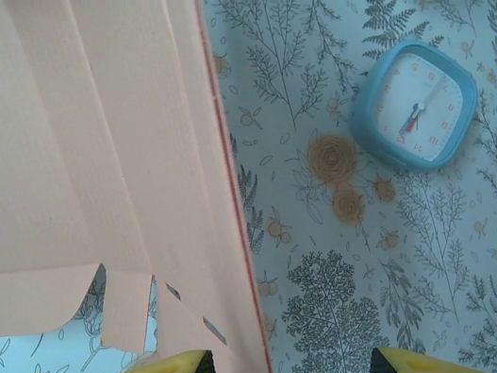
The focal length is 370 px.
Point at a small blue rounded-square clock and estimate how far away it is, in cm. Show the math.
Pixel: (415, 104)
Edges: (387, 163), (442, 53)
Apparent span = √((442 - 387)² + (163 - 53)²) = 123 px
Physical span ≈ 9.6 cm
Distance from the camera = focal length · physical span / apparent span = 370 · 9.6 / 123 = 28.9 cm
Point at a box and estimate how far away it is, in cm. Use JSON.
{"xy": [109, 172], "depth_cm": 20.3}
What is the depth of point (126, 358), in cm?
26.0
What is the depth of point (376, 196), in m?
0.325
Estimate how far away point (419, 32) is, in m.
0.345
